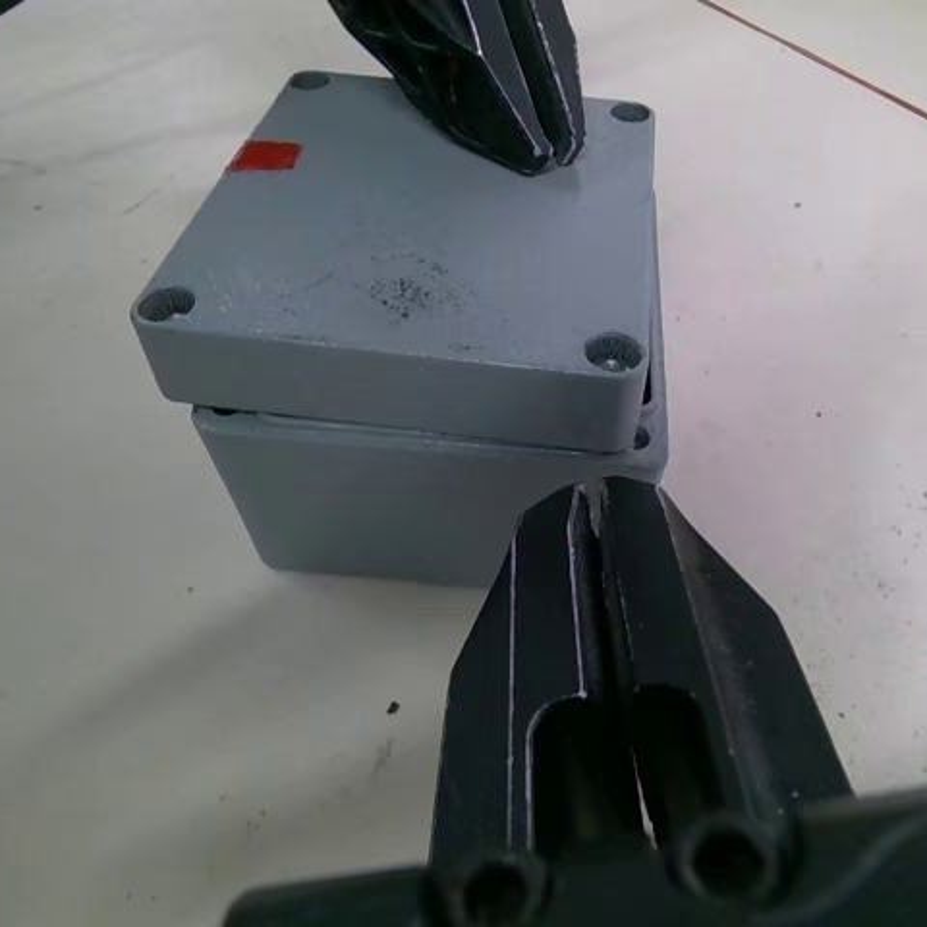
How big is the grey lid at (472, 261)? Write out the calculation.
True size ≈ 6.8 cm
Edge pixels: (188, 228), (654, 282)
Size in pixels = √((654 − 188)² + (282 − 228)²) = 469 px
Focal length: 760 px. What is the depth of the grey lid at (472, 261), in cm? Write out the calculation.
Distance from the camera = focal length × true size / size in pixels = 760 × 6.8 / 469 = 11.0 cm
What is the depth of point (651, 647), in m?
0.07
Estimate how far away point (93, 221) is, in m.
0.21
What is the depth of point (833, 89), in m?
0.28
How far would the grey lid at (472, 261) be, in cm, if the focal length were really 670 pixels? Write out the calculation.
Distance from the camera = focal length × true size / size in pixels = 670 × 6.8 / 469 = 9.7 cm
